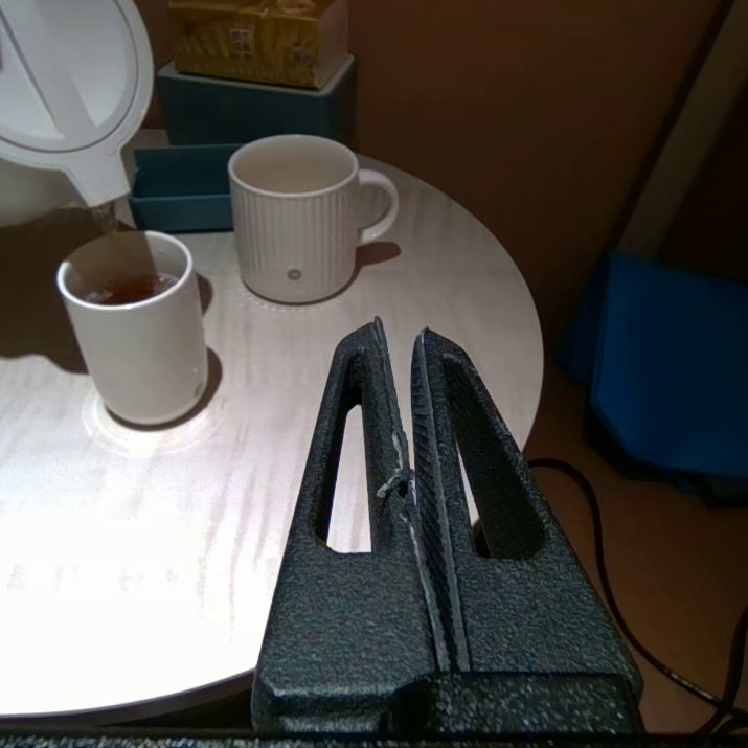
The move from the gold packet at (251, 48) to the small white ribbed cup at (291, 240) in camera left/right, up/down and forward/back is 44 mm to the right, 182 mm down and 105 mm back.
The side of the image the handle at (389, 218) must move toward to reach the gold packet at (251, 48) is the left.
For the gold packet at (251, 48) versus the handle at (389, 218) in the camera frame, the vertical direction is up.
